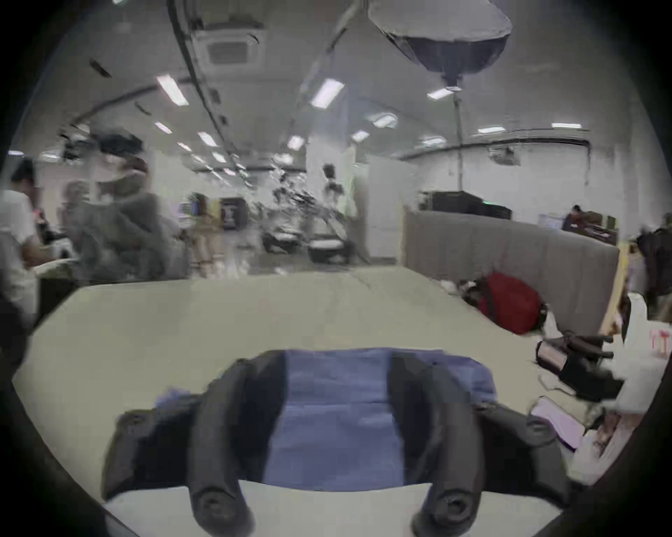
nearer item, pixel (438, 207) vs pixel (470, 299): pixel (470, 299)
pixel (280, 165) range from camera: 6.68 m
pixel (183, 384) camera depth: 0.26 m
estimated depth of pixel (304, 243): 3.85 m
range to pixel (245, 174): 6.42 m
